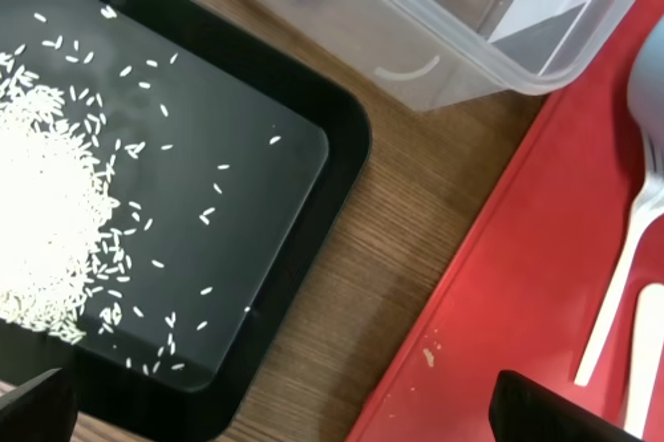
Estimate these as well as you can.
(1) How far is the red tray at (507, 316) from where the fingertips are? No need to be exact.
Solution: About 219 mm
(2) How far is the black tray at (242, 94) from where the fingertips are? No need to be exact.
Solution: About 174 mm
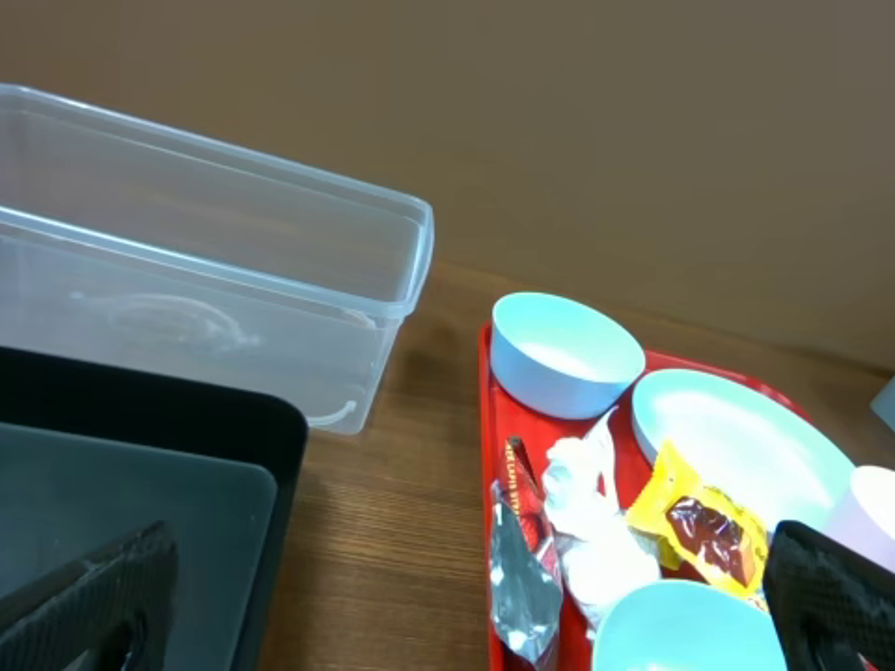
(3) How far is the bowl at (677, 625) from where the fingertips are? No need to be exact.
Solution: About 224 mm
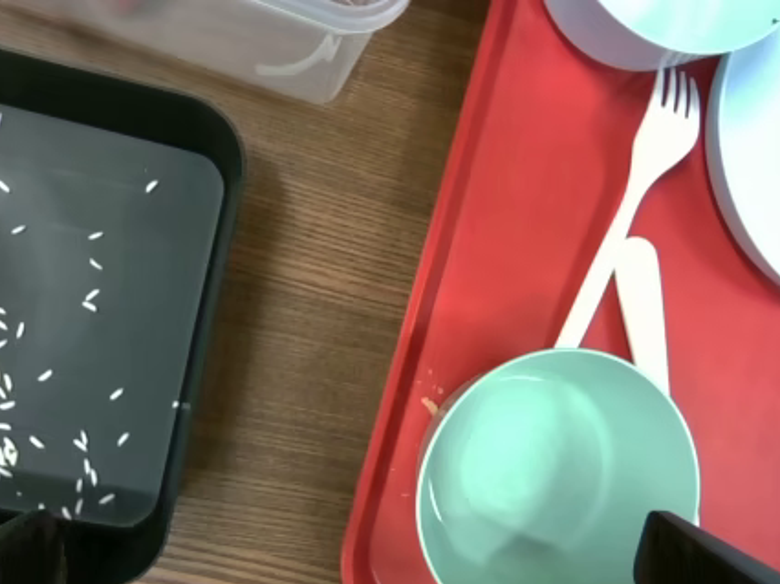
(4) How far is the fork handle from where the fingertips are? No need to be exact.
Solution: About 217 mm
